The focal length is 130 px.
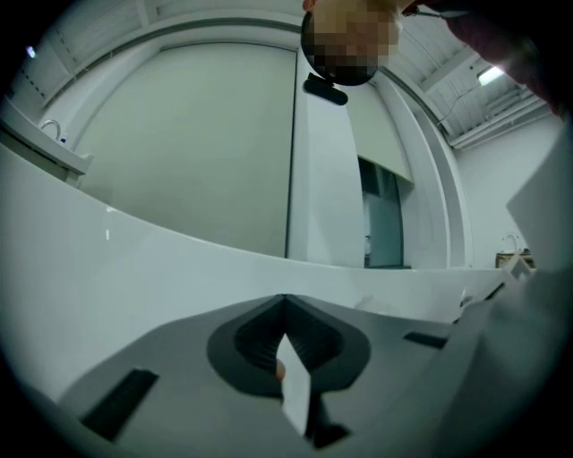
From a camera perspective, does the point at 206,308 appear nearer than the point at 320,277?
Yes

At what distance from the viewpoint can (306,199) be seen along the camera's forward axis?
39.0cm

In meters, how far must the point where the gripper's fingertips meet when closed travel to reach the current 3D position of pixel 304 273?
0.214

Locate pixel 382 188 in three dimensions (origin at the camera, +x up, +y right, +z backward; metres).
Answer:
(0.427, 0.974, -1.193)

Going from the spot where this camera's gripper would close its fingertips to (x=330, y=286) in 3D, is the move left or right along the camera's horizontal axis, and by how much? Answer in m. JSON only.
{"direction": "right", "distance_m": 0.103}

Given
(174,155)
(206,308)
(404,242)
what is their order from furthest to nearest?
(404,242) > (174,155) > (206,308)

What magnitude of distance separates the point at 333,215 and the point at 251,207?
301 mm

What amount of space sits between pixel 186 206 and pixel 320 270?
1.652 feet

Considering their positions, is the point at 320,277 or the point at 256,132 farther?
the point at 256,132

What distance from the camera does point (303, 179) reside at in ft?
1.401

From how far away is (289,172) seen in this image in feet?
1.883

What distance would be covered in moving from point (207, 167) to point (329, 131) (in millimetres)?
499

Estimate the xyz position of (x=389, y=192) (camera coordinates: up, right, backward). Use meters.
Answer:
(0.370, 1.009, -1.143)

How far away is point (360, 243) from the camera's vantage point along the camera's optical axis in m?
0.405

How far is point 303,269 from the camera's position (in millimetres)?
315

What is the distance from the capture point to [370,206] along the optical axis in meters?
1.296

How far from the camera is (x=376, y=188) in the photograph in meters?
1.220

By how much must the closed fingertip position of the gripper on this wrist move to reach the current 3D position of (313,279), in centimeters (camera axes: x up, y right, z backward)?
(-7.0, 5.5, -20.8)

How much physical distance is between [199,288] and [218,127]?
2.179 ft

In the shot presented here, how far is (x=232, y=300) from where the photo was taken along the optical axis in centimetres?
26.4

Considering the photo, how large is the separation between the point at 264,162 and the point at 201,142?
0.970 ft

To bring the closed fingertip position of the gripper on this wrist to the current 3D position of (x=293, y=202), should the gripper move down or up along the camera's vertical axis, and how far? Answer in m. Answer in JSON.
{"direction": "up", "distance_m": 0.157}

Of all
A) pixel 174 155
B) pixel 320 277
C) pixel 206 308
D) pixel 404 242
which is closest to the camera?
pixel 206 308

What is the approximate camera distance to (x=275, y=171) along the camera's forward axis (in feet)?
1.806

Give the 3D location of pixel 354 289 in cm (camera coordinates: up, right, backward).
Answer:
(-17.2, 19.2, -34.6)

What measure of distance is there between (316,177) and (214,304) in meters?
0.433
